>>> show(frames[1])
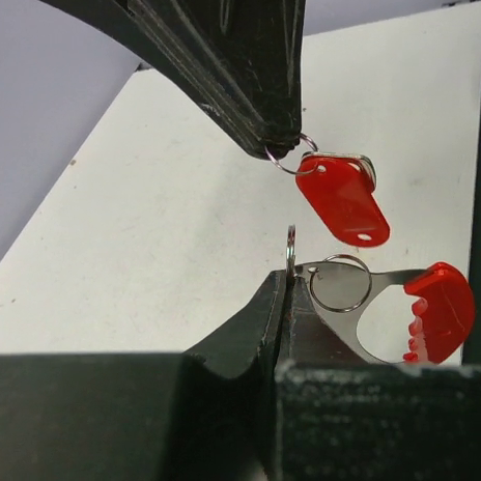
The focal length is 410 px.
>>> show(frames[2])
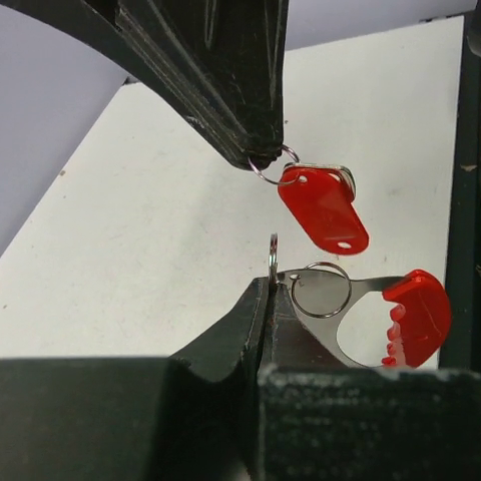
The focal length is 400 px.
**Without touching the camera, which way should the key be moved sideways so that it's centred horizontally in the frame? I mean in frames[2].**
left

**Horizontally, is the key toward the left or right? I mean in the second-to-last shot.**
right

